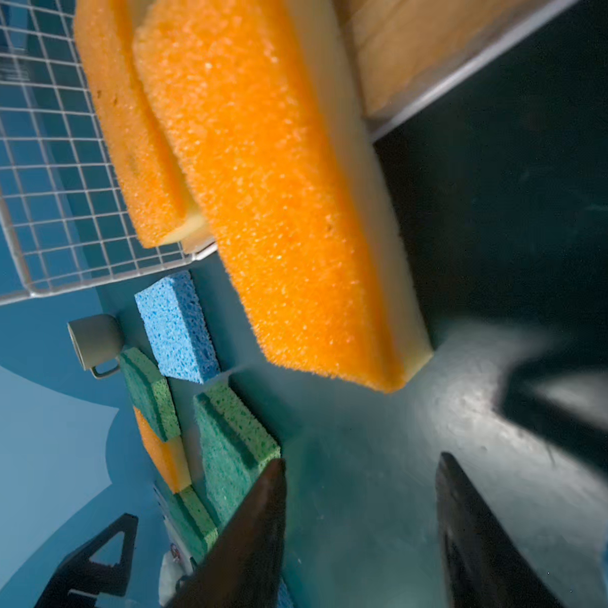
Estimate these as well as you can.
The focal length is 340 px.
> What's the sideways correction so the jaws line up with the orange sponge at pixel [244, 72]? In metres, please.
left: 0.027 meters
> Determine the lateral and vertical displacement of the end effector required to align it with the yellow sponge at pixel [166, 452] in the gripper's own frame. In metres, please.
left: 0.211 meters, down: 0.240 meters
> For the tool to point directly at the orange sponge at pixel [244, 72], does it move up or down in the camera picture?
up
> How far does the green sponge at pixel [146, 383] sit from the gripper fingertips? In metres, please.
0.340 meters
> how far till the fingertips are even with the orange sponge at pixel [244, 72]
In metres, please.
0.033 meters
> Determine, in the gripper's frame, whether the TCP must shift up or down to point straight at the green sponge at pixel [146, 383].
down
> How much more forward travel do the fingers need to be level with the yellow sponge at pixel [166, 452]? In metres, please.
0.204 meters
